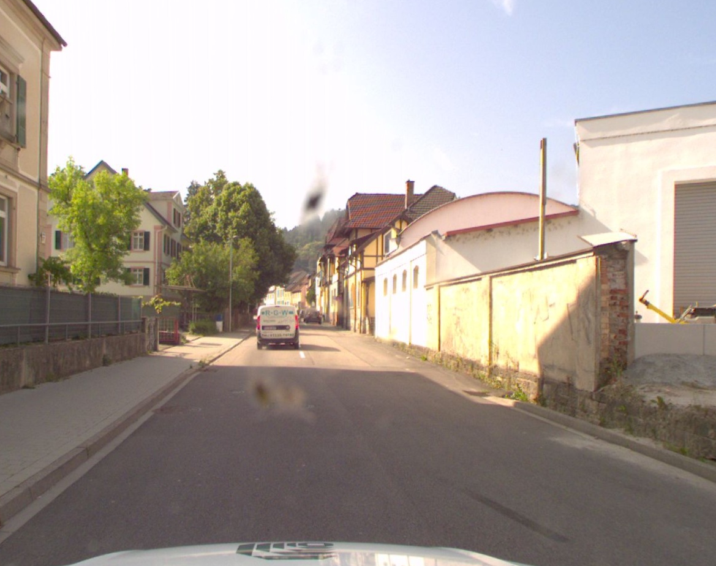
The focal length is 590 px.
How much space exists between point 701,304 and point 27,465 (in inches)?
697

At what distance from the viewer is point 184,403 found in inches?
385

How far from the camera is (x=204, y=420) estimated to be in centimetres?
825

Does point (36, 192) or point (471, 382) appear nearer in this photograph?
point (471, 382)

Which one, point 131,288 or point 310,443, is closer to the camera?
point 310,443

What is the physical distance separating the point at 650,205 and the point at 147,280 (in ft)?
140

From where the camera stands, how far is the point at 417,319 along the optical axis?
21630 millimetres

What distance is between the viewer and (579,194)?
735 inches

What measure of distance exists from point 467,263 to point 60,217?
109ft

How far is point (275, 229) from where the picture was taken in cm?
5736

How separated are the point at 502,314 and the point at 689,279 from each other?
7.76m

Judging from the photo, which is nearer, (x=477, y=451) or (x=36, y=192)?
(x=477, y=451)

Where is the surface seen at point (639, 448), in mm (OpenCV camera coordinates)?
(3290, 1983, 7593)

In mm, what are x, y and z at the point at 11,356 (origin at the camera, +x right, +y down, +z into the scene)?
(-5912, 1227, 9280)

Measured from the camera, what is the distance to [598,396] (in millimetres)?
9068

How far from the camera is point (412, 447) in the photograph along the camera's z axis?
7022 mm

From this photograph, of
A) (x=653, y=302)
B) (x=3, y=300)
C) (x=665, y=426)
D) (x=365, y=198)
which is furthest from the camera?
(x=365, y=198)

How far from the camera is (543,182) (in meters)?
12.4

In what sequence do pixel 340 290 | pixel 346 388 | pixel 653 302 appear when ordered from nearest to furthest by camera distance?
pixel 346 388, pixel 653 302, pixel 340 290

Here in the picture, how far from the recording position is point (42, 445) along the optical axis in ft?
19.4

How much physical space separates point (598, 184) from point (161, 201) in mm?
45896

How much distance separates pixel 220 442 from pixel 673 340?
6.74 m

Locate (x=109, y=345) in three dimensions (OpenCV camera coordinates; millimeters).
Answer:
(-6534, 1594, 14600)
